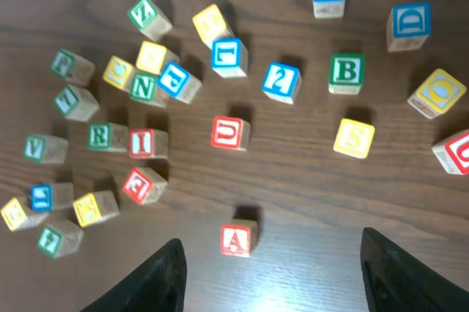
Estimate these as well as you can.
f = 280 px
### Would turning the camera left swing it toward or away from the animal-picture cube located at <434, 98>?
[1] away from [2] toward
1

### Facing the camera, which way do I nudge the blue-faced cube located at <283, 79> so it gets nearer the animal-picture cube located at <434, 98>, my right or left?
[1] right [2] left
2

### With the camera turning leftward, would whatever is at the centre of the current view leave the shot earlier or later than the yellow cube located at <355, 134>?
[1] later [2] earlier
1

